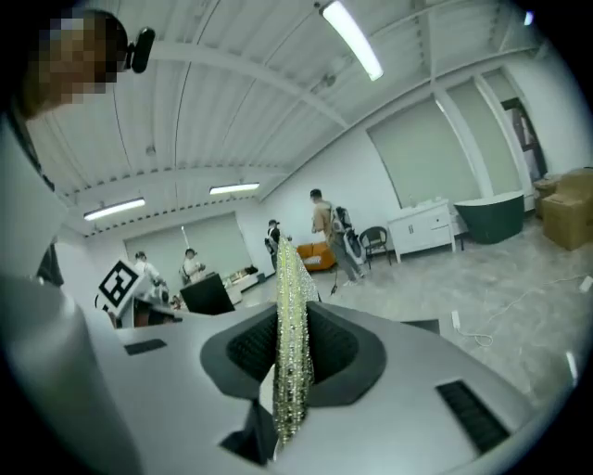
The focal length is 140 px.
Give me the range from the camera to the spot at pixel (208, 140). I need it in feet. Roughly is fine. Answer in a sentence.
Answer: The spot at pixel (208, 140) sits about 6 feet away.
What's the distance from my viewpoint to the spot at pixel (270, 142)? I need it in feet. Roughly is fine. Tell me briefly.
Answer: Close to 8 feet.
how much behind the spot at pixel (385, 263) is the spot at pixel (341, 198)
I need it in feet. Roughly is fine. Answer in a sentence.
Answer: The spot at pixel (341, 198) is 3 feet farther back.
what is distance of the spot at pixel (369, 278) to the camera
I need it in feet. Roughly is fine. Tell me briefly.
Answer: 7 feet from the camera.
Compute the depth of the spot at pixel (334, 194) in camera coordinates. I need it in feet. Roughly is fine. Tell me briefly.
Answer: 11 feet, roughly.
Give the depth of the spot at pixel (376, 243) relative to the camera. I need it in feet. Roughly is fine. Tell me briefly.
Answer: Close to 8 feet.
